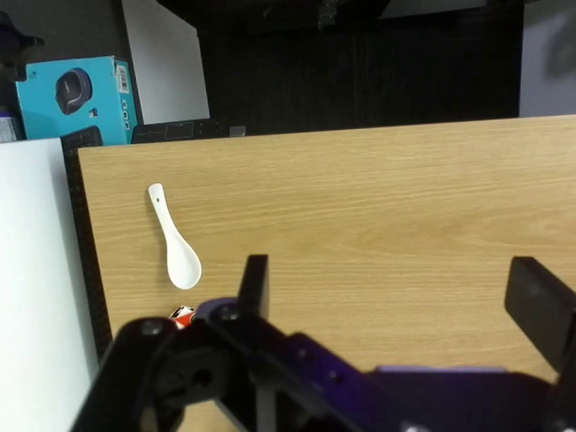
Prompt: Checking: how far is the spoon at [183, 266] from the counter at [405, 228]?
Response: 0.284 meters

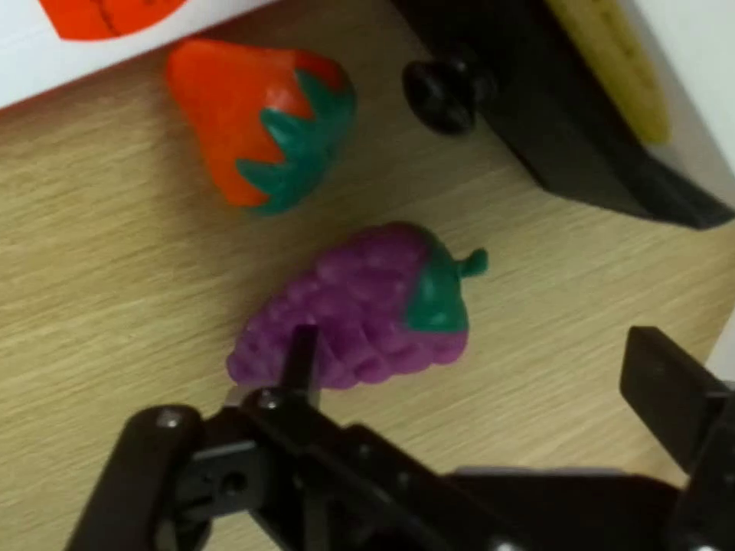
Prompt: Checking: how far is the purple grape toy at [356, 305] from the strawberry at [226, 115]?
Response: 0.063 meters

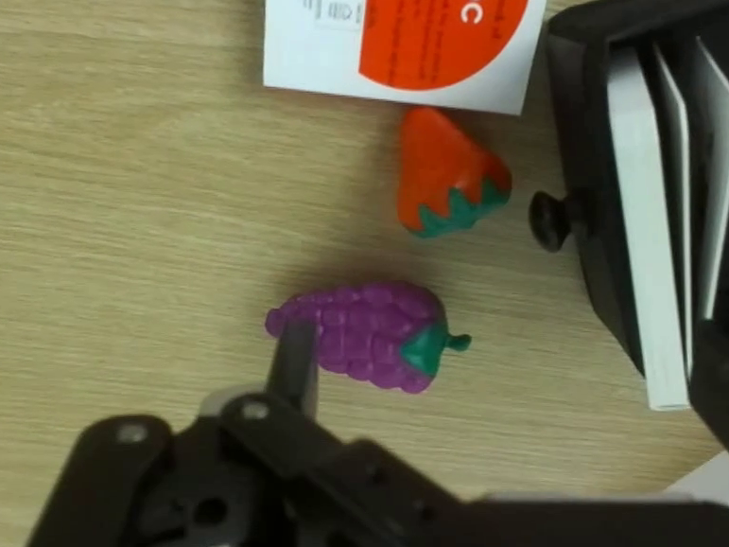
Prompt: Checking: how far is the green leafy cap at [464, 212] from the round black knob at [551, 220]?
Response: 0.032 meters

